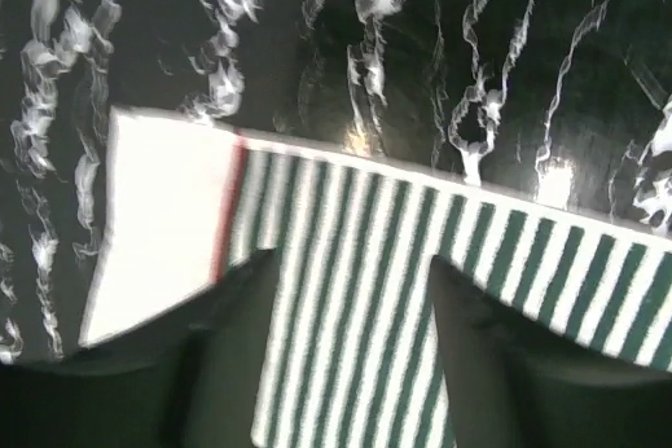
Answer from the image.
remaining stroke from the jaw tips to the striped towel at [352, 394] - 1.4 in
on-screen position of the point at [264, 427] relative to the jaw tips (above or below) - below
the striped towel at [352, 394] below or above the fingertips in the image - below
